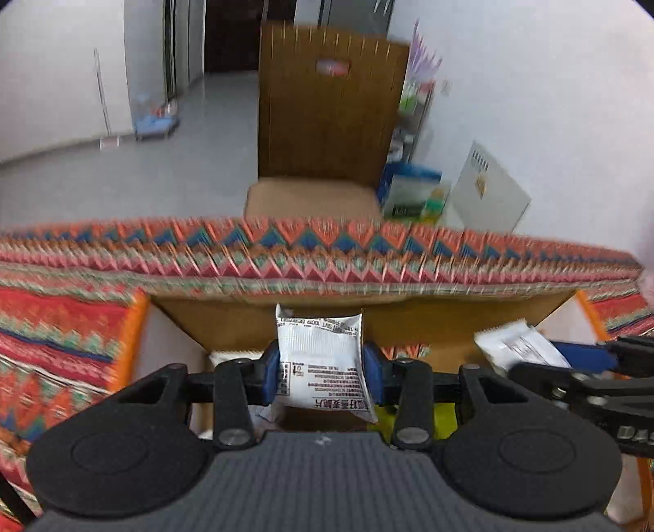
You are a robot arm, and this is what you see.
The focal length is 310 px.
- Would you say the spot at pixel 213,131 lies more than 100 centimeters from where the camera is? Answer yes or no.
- Yes
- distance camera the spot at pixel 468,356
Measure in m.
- Approximately 0.221 meters
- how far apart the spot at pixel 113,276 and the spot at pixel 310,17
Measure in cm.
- Approximately 432.8 centimeters
